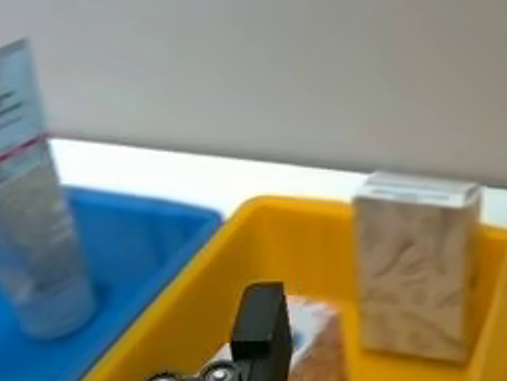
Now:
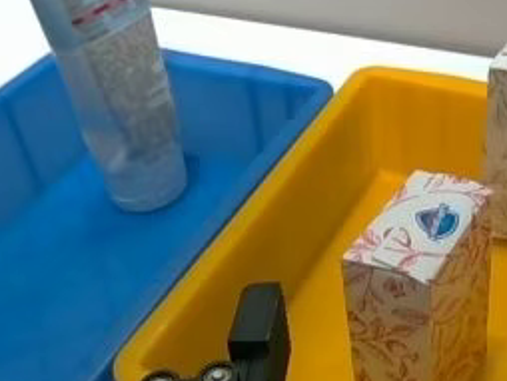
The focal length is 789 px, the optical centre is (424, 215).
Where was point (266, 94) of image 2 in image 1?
[166, 225]
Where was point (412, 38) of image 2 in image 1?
[319, 162]
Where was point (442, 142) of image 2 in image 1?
[329, 262]
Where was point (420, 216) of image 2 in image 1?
hidden
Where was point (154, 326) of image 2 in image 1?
out of view
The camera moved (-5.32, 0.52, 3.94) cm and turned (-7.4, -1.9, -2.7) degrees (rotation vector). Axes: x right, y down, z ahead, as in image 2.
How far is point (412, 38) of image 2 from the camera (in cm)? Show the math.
Match in image 1: (319, 162)
Lens distortion: small
Corrected for the turn = (319, 162) rotated by (7.4, 1.9, 2.7) degrees = (349, 54)
Parallax in x = 349 - 412 = -63 px
Pixels from centre = 349 - 424 = -75 px
Depth = (focal length * move right - pixels from centre * move ahead) / parallax = (789 * (-5.32) - (-75) * 3.94) / (-63) = (-4197.48 - (-295.5)) / (-63) = -3901.98 / (-63) = 61.9 cm
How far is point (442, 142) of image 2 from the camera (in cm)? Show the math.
Match in image 1: (329, 262)
Lens distortion: small
Corrected for the turn = (329, 262) rotated by (7.4, 1.9, 2.7) degrees = (356, 156)
Parallax in x = 356 - 442 = -86 px
Pixels from centre = 356 - 424 = -68 px
Depth = (focal length * move right - pixels from centre * move ahead) / parallax = (789 * (-5.32) - (-68) * 3.94) / (-86) = (-4197.48 - (-267.92)) / (-86) = -3929.56 / (-86) = 45.7 cm
